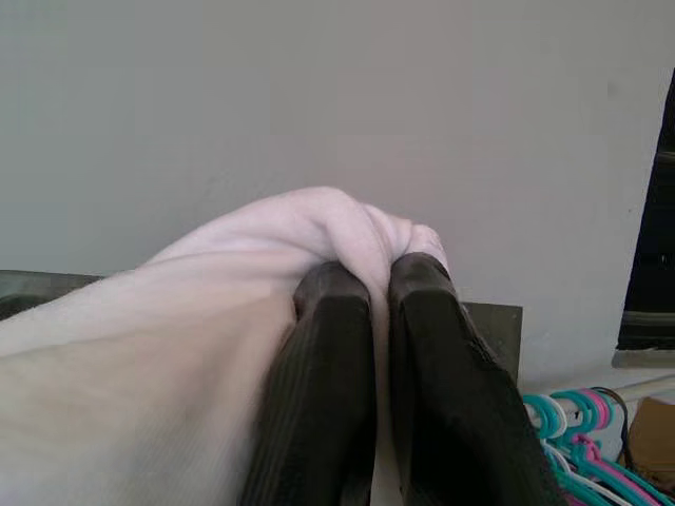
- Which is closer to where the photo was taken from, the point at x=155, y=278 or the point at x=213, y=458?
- the point at x=213, y=458
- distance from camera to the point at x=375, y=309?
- 7.7 centimeters
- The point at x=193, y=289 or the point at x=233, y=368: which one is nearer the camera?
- the point at x=233, y=368
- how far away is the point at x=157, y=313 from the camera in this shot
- 8.9 centimeters
